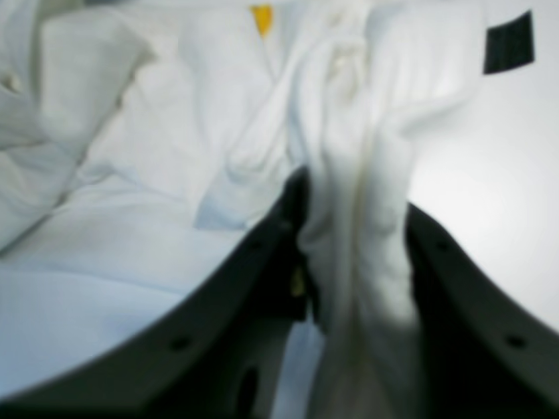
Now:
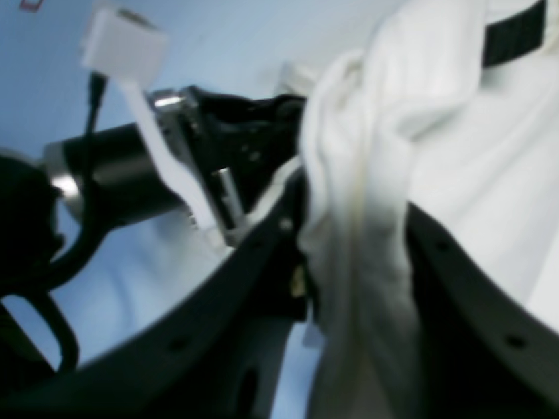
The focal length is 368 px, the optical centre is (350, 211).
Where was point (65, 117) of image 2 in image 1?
out of view
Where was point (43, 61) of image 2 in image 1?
out of view
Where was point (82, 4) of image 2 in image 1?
out of view
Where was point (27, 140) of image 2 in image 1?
out of view
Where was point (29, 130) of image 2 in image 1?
out of view
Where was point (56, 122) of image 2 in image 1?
out of view
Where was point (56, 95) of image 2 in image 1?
out of view
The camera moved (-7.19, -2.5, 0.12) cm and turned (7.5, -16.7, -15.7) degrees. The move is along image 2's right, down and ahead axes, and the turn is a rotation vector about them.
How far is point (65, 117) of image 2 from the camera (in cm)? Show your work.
Match in image 1: out of view, so can't triangulate
Estimated depth ≈ 46.3 cm
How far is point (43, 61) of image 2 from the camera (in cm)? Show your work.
Match in image 1: out of view, so can't triangulate
Estimated depth ≈ 51.9 cm
